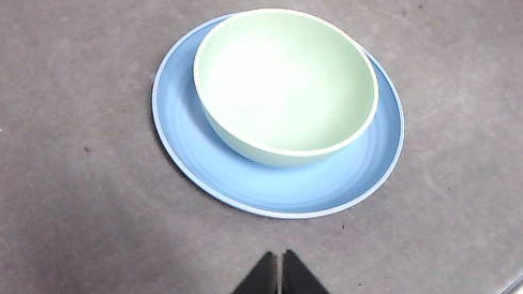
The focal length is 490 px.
Is the gripper opening of 7 inches wide enough to fit around the bowl near x=285, y=83? Answer yes or no. -> Yes.
For reaching the blue plate near x=316, y=190, does the bowl near x=285, y=83 go up or down in the picture? -> Down.
